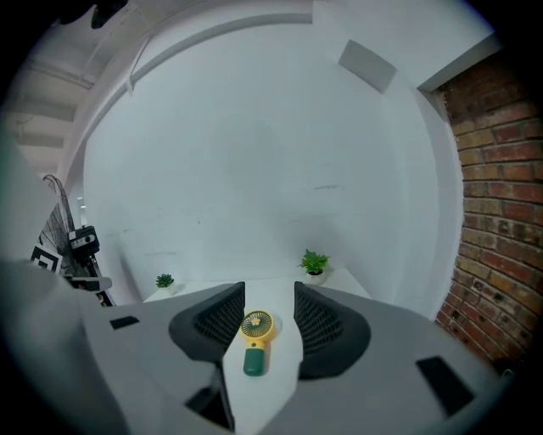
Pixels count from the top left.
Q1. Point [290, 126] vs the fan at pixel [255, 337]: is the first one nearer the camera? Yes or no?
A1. no

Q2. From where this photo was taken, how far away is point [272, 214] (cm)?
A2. Somewhere near 41.1 cm.

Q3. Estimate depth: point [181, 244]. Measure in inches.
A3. Point [181, 244] sits about 18.0 in away.

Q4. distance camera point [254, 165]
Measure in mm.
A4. I'd estimate 390 mm.

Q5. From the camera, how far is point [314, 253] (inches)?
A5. 15.8 in or so.

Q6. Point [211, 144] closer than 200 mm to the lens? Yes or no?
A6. no

